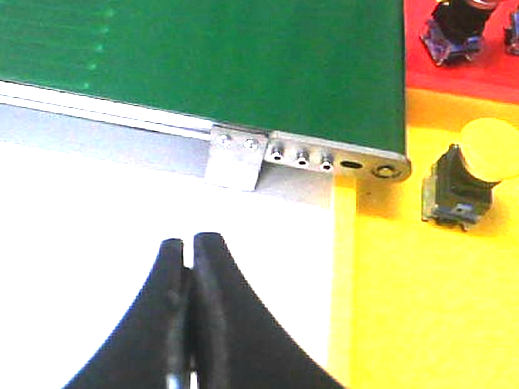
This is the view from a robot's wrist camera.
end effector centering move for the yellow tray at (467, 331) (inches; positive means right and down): (+6.1, +6.7)
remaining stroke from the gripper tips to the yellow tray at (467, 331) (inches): 7.6
